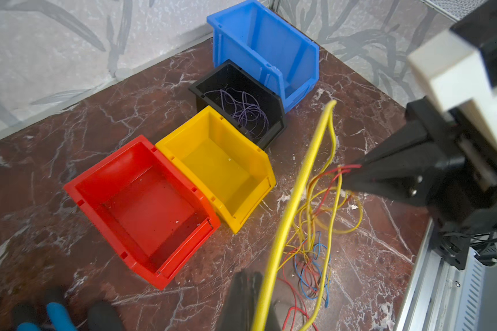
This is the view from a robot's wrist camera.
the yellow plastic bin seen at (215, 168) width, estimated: 11.8 centimeters
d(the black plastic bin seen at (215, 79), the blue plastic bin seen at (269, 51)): 21.2 centimeters
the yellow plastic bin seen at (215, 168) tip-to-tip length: 18.1 centimeters
